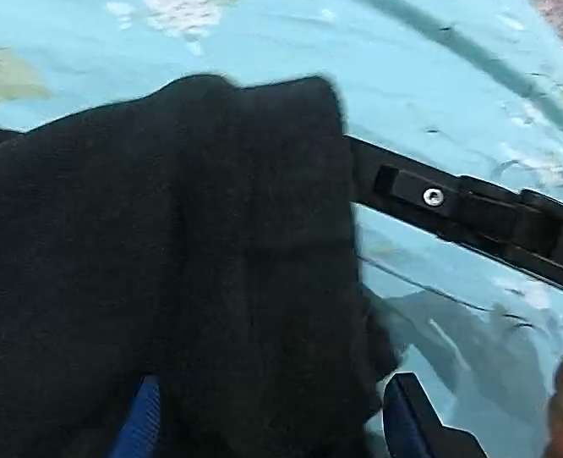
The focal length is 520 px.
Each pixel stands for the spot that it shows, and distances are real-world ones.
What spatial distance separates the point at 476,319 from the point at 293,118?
157mm

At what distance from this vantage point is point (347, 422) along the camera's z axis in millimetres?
141

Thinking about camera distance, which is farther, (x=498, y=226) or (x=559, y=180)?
(x=559, y=180)

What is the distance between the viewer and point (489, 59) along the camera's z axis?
1.349 ft

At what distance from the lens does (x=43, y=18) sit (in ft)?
0.798

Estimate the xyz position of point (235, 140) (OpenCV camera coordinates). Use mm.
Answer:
(-13, -24, 143)

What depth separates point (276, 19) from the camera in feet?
1.049

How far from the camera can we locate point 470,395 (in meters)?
0.222

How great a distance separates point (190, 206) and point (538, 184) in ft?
0.927

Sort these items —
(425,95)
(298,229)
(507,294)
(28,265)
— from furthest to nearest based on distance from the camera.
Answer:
(425,95)
(507,294)
(298,229)
(28,265)

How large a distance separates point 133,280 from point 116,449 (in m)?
0.053

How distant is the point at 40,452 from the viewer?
0.356 feet

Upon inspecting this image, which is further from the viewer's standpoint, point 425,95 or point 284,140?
point 425,95

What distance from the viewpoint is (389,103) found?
1.027 feet

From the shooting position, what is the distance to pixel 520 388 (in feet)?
0.778

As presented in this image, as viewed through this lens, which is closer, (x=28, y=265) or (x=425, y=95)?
(x=28, y=265)

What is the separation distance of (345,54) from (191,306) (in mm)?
246

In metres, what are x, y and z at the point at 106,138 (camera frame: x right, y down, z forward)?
(-0.047, -0.025, 0.133)

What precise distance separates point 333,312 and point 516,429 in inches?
5.92

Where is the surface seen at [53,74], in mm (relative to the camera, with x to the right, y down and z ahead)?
(-109, -75, 226)

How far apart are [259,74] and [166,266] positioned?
18.0 centimetres

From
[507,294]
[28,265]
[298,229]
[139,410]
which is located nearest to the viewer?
[139,410]

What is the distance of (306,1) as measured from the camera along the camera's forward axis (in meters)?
0.345
